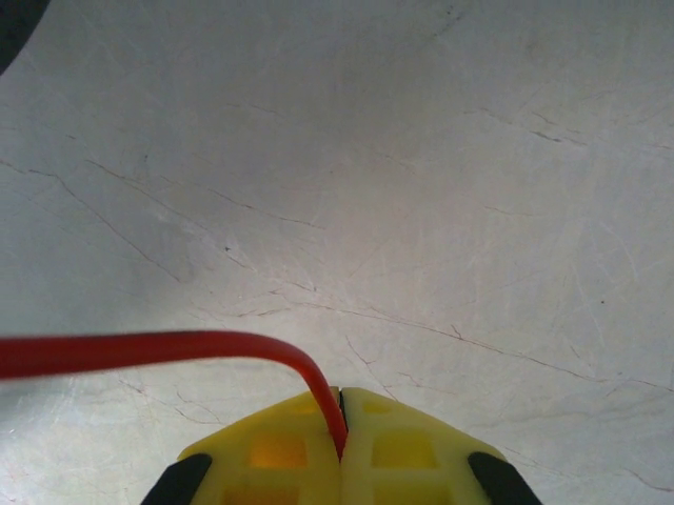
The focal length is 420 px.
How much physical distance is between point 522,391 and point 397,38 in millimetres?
145

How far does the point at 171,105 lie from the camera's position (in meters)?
0.138

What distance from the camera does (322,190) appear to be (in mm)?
145

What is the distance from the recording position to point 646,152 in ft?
0.424

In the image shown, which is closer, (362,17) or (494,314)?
(362,17)

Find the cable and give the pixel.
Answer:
(159, 350)

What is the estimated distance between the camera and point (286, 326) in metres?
0.170

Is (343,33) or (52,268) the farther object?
(52,268)

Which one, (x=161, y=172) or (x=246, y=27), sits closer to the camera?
(x=246, y=27)

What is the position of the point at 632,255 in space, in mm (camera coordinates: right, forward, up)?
(105, 143, 0)

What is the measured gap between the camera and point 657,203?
135 millimetres

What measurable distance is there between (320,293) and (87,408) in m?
0.138

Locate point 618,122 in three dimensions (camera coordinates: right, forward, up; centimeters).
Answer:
(8.8, 12.6, 4.1)

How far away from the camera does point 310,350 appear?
0.174 m

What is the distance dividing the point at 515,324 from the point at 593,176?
60mm

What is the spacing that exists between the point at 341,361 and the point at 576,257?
98mm

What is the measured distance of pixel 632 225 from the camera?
13.9 cm

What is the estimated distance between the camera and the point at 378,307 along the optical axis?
0.162m
